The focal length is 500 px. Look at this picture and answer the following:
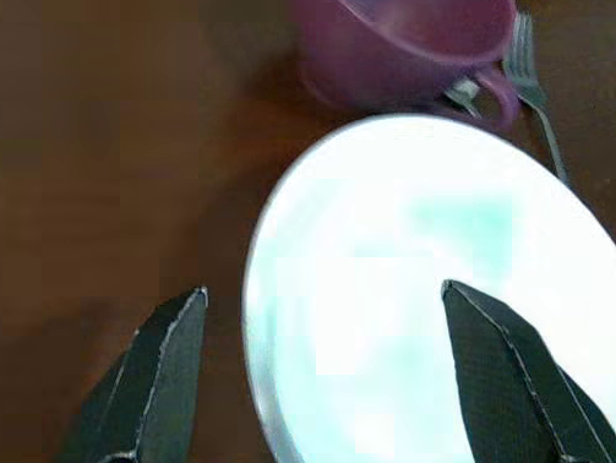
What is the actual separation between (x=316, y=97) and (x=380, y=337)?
110 mm

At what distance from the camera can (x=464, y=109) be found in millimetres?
265

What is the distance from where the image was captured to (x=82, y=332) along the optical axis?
15.1cm

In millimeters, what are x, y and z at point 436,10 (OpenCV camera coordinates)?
(62, -106, 244)

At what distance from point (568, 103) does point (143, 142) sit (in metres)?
0.27

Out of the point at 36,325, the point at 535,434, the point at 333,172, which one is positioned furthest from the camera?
the point at 333,172

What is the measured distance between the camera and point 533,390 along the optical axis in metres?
0.08

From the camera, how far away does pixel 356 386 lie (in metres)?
0.17

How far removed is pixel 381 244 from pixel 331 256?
2.5cm

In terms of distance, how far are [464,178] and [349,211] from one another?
5.4 centimetres

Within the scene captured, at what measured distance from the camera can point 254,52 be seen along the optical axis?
227 millimetres

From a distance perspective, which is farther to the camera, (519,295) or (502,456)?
(519,295)

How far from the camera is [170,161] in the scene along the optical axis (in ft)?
0.61

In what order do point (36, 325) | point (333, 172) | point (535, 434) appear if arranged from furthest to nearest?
point (333, 172), point (36, 325), point (535, 434)

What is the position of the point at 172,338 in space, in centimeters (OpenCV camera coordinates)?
(-2.3, 1.8, 8.3)

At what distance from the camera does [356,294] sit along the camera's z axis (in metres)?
0.19

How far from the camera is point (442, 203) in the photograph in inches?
8.34

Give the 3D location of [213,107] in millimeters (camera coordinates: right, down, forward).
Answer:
(-39, -51, 206)

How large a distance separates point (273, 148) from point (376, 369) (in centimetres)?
9.5

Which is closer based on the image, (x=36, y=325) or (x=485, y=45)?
(x=36, y=325)

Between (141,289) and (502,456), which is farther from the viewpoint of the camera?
(141,289)

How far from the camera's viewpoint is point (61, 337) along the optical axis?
14.8 cm

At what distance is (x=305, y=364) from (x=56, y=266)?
0.09 m
